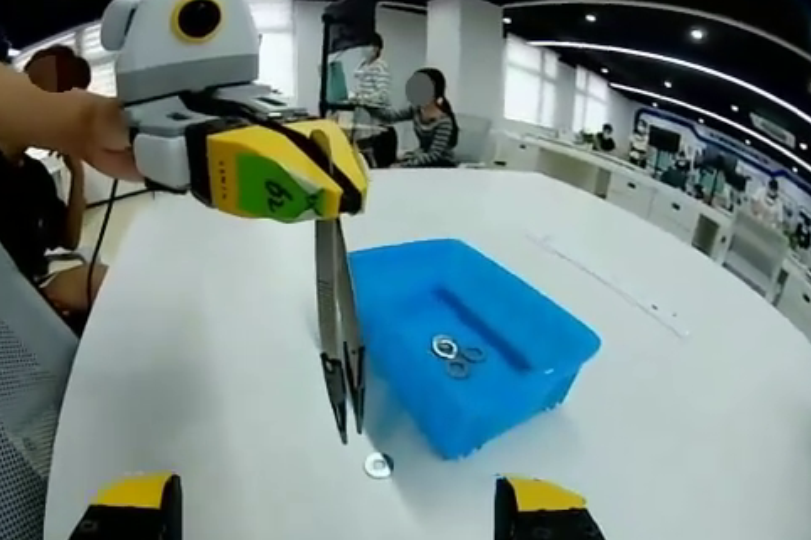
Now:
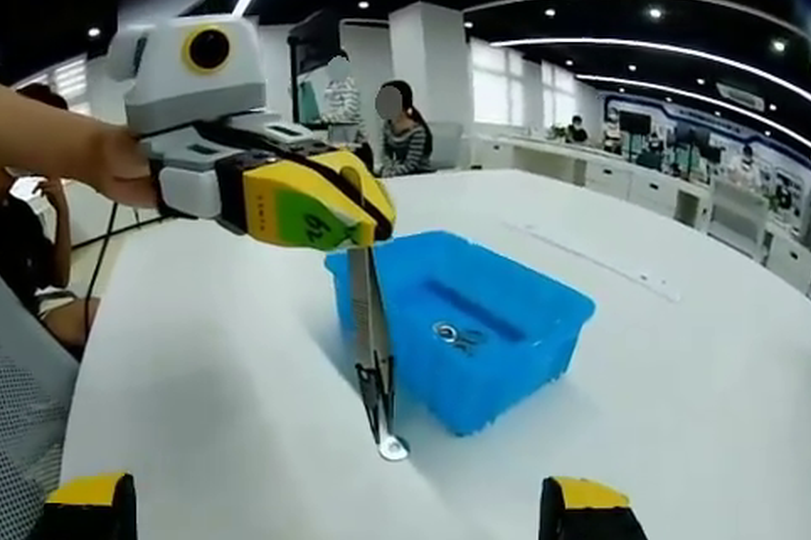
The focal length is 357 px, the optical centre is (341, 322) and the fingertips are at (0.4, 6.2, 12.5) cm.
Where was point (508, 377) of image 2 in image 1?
[502, 401]
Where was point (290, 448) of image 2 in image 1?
[271, 451]
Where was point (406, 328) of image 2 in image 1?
[403, 339]
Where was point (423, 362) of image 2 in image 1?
[417, 377]
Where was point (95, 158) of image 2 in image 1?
[85, 132]
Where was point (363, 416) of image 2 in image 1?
[331, 413]
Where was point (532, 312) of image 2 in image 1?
[536, 335]
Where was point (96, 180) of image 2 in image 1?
[86, 153]
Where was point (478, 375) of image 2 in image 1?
[472, 396]
